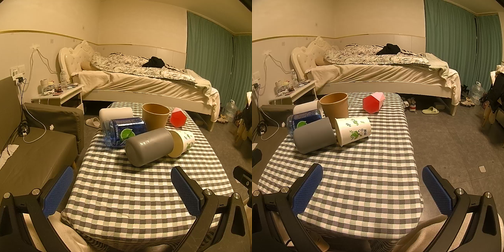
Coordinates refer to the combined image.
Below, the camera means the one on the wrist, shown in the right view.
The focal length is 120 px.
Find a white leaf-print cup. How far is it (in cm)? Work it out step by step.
Position in the image: (353, 130)
Edge pixels: (350, 117), (356, 140)
Apparent size = sqrt((356 - 350)^2 + (140 - 117)^2) = 24 px
Physical size ≈ 5.8 cm
Distance = focal length * physical size / apparent size = 120 * 5.8 / 24 = 29.0 cm
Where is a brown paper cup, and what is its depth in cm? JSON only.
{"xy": [334, 106], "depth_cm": 31.4}
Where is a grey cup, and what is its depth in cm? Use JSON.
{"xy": [314, 135], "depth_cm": 25.4}
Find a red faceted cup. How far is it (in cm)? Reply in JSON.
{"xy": [373, 101], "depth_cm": 39.7}
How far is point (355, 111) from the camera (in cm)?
44.0
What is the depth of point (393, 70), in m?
1.173
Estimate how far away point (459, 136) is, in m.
1.051
